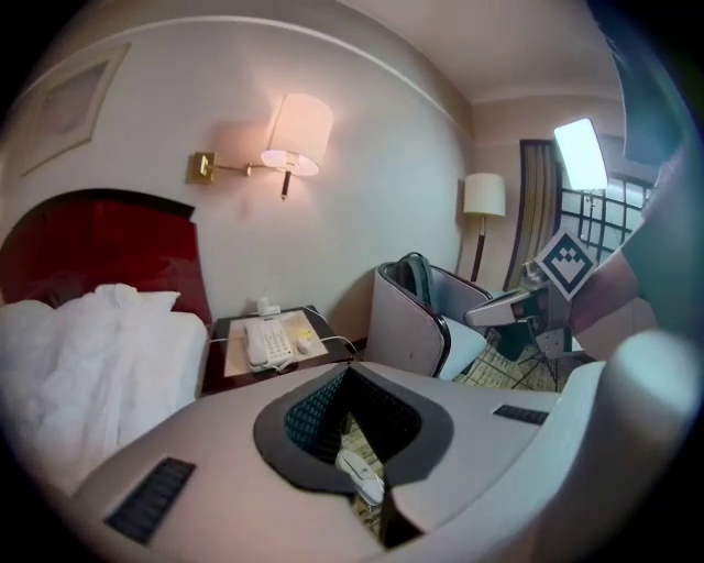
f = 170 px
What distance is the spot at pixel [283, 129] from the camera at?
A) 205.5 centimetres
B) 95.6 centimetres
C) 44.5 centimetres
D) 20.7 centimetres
C)

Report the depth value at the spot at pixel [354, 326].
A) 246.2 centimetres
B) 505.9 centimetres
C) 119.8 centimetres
C)

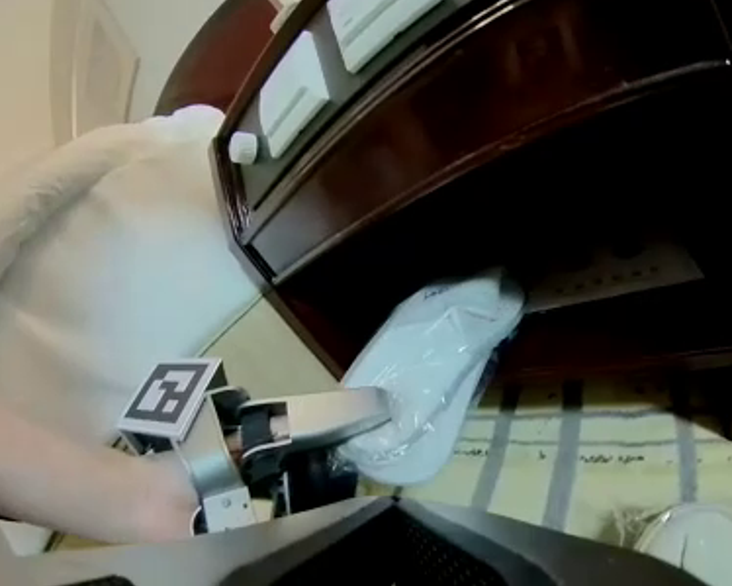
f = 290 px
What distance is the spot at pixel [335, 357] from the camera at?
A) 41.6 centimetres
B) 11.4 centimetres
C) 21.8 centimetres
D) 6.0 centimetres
A)

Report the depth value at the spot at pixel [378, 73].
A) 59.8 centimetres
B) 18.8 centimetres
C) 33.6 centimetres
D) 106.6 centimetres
B)

